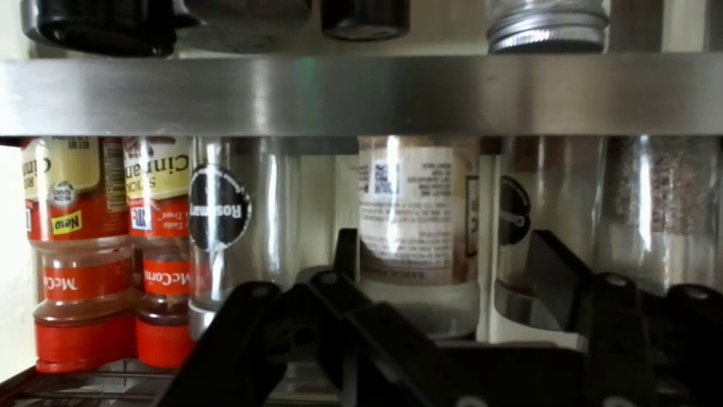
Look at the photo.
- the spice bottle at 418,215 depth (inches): 5.3
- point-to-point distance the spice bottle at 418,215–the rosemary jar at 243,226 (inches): 2.5
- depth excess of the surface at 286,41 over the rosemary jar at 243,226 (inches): 1.6
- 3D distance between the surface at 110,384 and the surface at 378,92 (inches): 7.1
